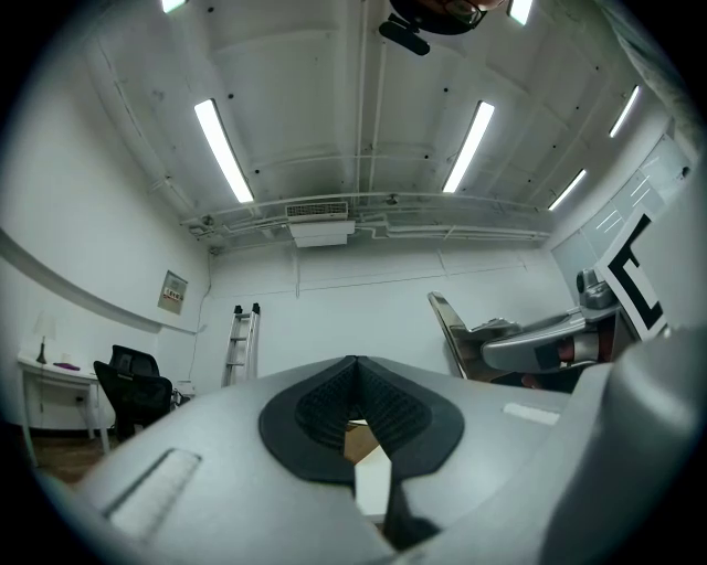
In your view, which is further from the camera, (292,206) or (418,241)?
(418,241)

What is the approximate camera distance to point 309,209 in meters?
8.017

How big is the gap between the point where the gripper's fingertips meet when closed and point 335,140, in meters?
9.431

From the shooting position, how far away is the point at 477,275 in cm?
1084.3

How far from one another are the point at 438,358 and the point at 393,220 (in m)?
8.942

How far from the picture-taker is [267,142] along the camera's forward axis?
5890 mm

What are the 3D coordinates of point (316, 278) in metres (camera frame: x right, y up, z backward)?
(-2.675, 0.146, -10.113)

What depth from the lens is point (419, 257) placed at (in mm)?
11253

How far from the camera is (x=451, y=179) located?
21.686 feet

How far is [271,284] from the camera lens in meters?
9.764

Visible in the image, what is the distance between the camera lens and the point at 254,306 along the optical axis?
8420 mm

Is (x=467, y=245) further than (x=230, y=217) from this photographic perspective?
Yes

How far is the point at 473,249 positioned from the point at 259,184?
15.608 metres

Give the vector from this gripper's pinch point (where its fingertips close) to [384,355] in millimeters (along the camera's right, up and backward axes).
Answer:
(1311, -3897, -8191)

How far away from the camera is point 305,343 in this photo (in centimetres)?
832.7

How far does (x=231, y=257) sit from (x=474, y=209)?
60.671 feet

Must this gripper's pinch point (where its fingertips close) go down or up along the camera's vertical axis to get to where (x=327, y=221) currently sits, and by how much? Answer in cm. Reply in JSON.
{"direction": "up", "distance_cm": 332.5}

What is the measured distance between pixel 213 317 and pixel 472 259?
60.803ft

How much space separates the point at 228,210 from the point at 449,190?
11347 mm

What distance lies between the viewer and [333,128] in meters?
6.020

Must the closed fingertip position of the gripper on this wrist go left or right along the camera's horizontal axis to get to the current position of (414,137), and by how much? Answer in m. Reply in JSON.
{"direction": "right", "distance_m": 2.894}

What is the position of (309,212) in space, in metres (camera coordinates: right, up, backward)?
(-2.579, 3.552, -8.078)

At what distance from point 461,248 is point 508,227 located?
5.938m

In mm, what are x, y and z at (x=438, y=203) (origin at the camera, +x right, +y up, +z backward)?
(5552, 5526, -10655)

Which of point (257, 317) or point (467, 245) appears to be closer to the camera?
point (257, 317)
